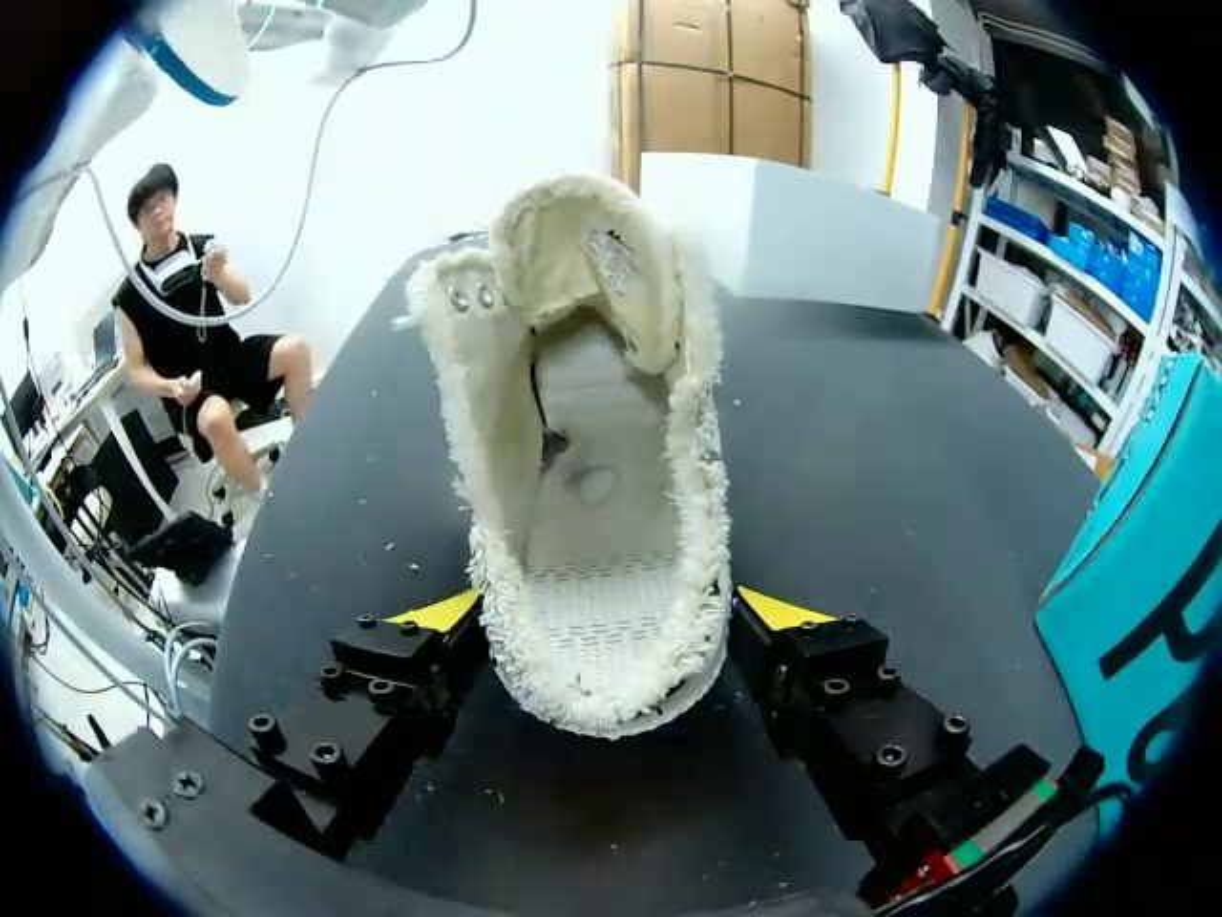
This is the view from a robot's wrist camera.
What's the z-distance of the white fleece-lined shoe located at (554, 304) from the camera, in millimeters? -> About 144 millimeters.
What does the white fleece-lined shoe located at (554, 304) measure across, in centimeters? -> Looks like 7.3 centimeters.
